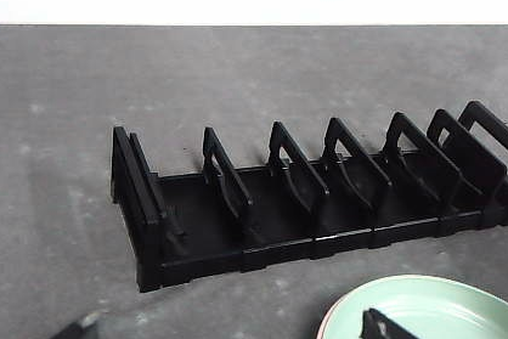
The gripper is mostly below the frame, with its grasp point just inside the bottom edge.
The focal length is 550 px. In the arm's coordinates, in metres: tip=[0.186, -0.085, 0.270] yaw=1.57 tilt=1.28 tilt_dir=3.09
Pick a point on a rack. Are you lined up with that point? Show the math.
Rack: at (320, 197)
Spot straight below the gripper: below the image
Offset right in the image ≈ 0.100 m
Offset up in the image ≈ 0.284 m
Image right, in the arm's axes = (cos(yaw), sin(yaw)) = (cos(1.57), sin(1.57)) = (0.001, 1.000)
Image up, in the arm's axes = (-sin(yaw), cos(yaw)) = (-1.000, 0.001)
Move = offset right × image right + offset up × image up = 0.100 × (0.001, 1.000) + 0.284 × (-1.000, 0.001) = (-0.284, 0.100) m
Target = tip + move = (0.186, -0.085) + (-0.284, 0.100) = (-0.098, 0.015) m
Distance to move = √((-0.284)² + 0.100²) = 0.301 m
Lined up (within 0.02 m)? 0.301 ≥ 0.02, so no
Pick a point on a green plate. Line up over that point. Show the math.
Green plate: at (453, 329)
Spot straight below the gripper: below the image
Offset right in the image ≈ 0.219 m
Offset up in the image ≈ 0.213 m
Image right, in the arm's axes = (cos(yaw), sin(yaw)) = (cos(1.57), sin(1.57)) = (0.001, 1.000)
Image up, in the arm's axes = (-sin(yaw), cos(yaw)) = (-1.000, 0.001)
Move = offset right × image right + offset up × image up = 0.219 × (0.001, 1.000) + 0.213 × (-1.000, 0.001) = (-0.213, 0.219) m
Target = tip + move = (0.186, -0.085) + (-0.213, 0.219) = (-0.027, 0.134) m
Distance to move = √((-0.213)² + 0.219²) = 0.305 m
Lined up to begin with (within 0.02 m)? 0.305 ≥ 0.02, so no
